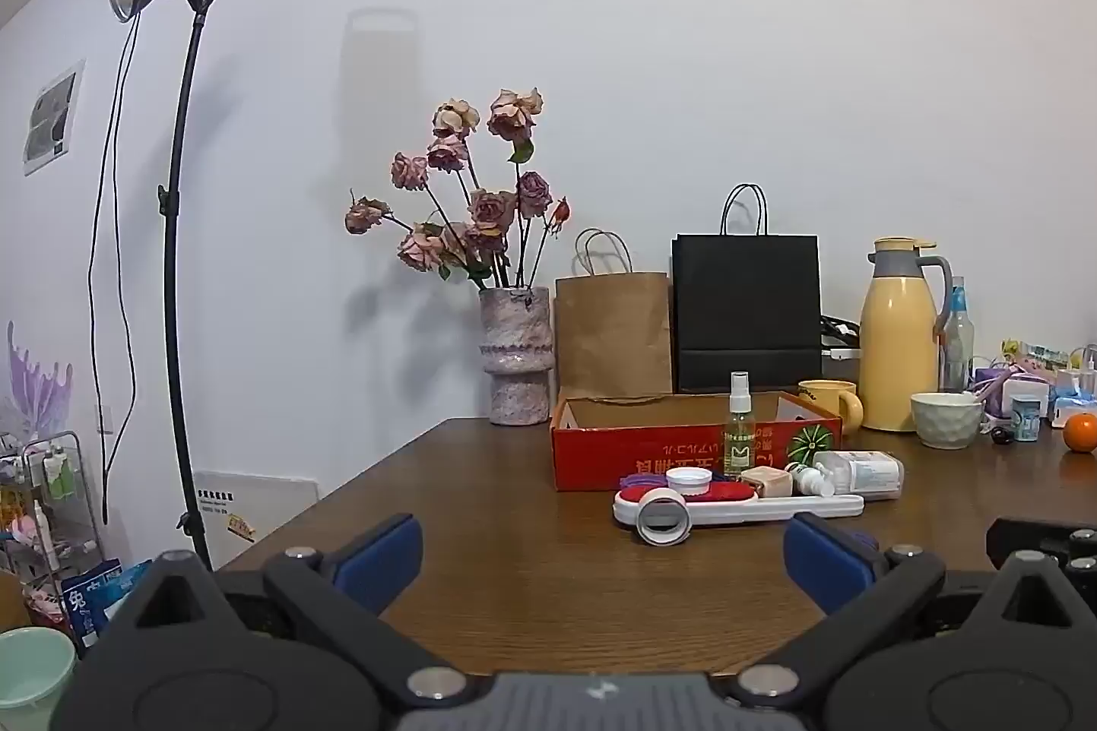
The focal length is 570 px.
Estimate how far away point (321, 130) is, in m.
1.054
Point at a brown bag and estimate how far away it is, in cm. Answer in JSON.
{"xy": [610, 321], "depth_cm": 101.1}
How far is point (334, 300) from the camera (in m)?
1.095
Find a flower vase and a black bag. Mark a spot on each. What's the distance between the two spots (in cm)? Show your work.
Flower vase: pixel (517, 335), depth ~ 95.9 cm
Black bag: pixel (745, 294), depth ~ 94.5 cm
Difference across the image ~ 39.5 cm
Depth difference = 95.9 - 94.5 = 1.4 cm
Total distance = sqrt(difference across the image**2 + depth difference**2) = sqrt(39.5**2 + 1.4**2) = 39.5 cm
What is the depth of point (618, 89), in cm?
101.8
